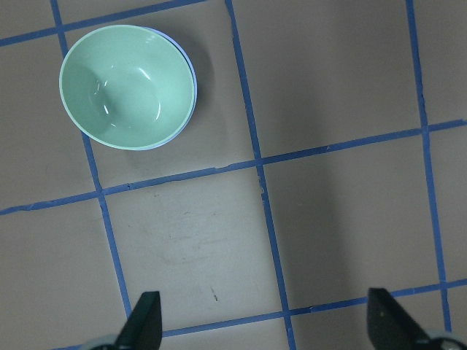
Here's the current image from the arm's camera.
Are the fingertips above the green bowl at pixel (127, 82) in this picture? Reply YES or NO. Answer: NO.
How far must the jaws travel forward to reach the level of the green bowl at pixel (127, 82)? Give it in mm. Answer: It's 327 millimeters.
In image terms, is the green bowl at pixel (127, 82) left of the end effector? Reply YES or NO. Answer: YES.
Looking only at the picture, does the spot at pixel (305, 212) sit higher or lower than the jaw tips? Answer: The spot at pixel (305, 212) is higher in the picture.
